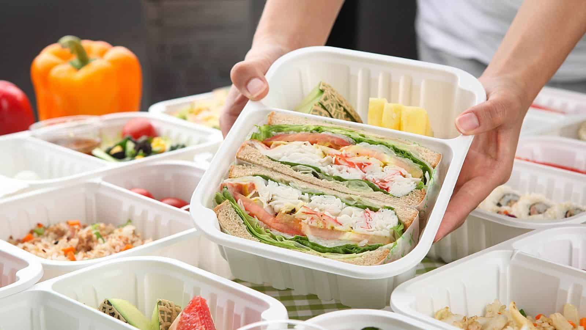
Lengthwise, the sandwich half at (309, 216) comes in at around 11.6 cm.
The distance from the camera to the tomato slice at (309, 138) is 66.2 cm.
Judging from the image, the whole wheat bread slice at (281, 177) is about 12.4 cm long.
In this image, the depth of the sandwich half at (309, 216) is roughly 59.9 cm.
